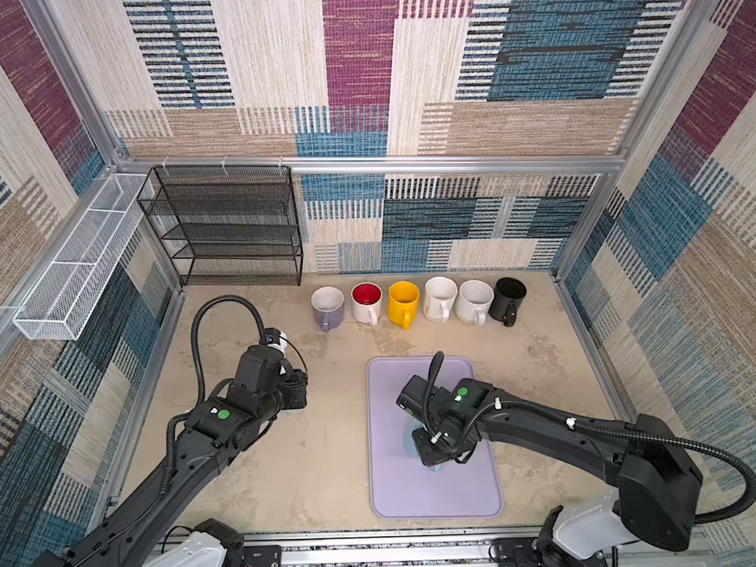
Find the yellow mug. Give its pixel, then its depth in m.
(404, 295), 1.092 m
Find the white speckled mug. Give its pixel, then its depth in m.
(475, 296), 1.111 m
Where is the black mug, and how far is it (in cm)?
(509, 291), 107.0 cm
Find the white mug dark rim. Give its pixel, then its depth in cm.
(366, 296), 110.9 cm
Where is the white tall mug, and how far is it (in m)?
(441, 290), 1.078 m
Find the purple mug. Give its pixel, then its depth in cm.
(327, 301), 109.7 cm
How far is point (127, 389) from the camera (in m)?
1.00
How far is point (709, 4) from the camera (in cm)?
72.3
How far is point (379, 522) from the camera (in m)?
0.80
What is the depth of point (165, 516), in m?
0.46
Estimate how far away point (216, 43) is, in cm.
77.2
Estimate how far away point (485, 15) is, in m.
0.74
